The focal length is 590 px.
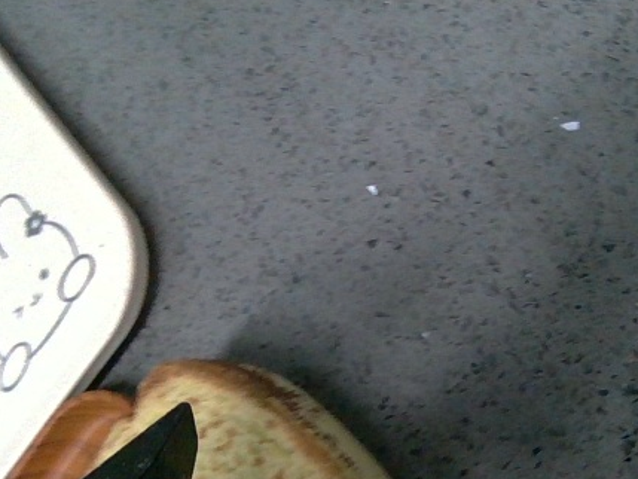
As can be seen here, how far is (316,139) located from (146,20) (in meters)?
0.105

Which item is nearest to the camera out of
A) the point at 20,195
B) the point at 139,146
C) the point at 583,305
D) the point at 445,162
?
the point at 583,305

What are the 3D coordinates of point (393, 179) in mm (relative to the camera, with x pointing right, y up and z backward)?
(22, 18, -177)

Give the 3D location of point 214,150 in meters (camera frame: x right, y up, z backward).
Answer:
(-0.036, 0.031, -0.217)

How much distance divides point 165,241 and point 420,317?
0.102m

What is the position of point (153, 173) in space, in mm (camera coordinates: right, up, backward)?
(-61, 24, -231)

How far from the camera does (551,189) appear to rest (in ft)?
0.498

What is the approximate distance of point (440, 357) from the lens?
157 millimetres

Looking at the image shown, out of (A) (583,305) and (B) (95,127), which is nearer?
(A) (583,305)

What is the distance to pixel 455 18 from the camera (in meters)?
0.178

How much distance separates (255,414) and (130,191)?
0.127 meters

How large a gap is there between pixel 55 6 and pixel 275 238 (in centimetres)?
17.5

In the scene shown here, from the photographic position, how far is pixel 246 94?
21.6 cm

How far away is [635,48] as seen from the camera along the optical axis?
14.9cm

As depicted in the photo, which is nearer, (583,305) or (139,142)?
(583,305)

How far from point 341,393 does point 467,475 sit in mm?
43

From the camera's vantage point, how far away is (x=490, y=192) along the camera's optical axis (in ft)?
0.526

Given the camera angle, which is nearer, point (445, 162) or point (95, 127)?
point (445, 162)

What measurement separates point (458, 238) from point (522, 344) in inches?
1.34

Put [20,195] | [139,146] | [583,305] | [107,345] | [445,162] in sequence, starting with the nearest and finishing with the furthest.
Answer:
1. [583,305]
2. [445,162]
3. [107,345]
4. [139,146]
5. [20,195]

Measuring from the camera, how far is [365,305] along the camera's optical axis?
173 mm

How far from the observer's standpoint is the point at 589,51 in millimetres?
155

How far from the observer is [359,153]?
7.30 inches
